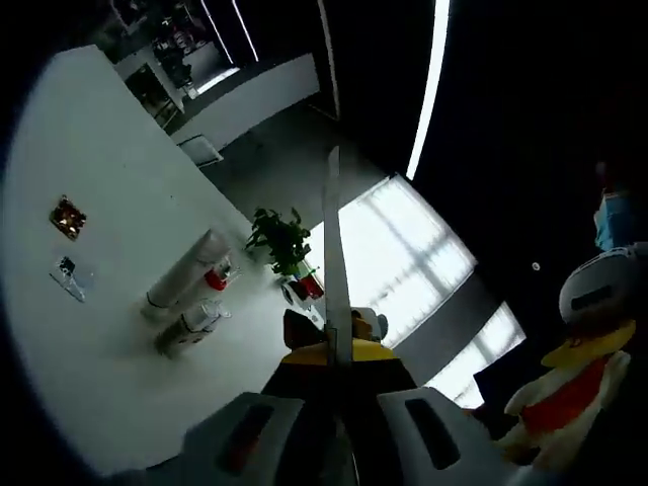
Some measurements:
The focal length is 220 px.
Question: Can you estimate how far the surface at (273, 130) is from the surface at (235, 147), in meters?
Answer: approx. 0.77 m

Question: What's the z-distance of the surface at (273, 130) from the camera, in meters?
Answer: approx. 3.41 m

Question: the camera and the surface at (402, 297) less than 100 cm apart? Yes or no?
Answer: no

